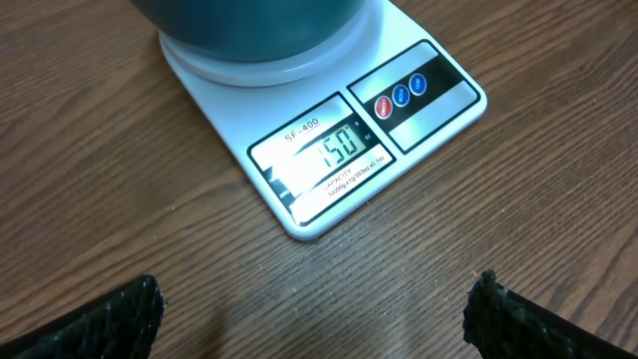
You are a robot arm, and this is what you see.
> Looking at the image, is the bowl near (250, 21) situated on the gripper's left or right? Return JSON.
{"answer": "left"}
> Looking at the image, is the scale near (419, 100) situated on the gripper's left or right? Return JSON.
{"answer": "right"}
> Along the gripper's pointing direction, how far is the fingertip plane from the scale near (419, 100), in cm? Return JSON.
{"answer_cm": 12.9}
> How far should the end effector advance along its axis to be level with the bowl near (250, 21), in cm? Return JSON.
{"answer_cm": 9.1}
